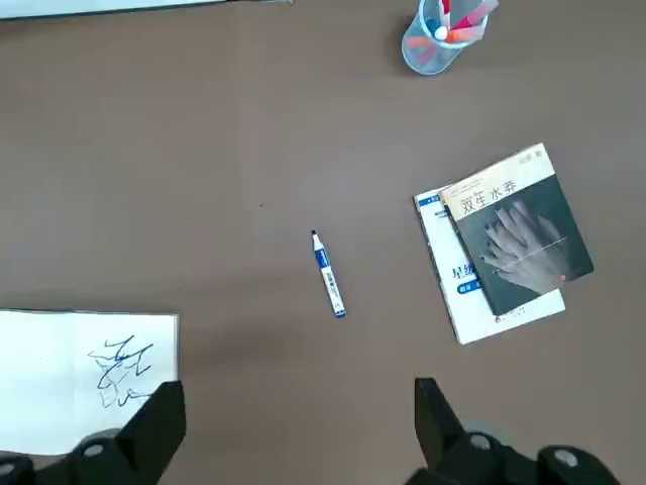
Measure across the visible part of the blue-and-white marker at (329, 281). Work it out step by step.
Actual span ≈ 13.6 cm
Edges: (313, 230), (341, 316)
Span in the image = sqrt((341 - 313)^2 + (316 - 230)^2) = 90 px
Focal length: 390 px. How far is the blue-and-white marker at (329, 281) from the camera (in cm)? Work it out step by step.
Depth = focal length * actual span / span in the image = 390 * 13.6 / 90 = 58.9 cm
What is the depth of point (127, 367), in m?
0.58
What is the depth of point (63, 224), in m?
0.58
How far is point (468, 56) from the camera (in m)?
0.59
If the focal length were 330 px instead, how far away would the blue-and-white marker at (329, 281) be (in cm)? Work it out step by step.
Depth = focal length * actual span / span in the image = 330 * 13.6 / 90 = 49.9 cm
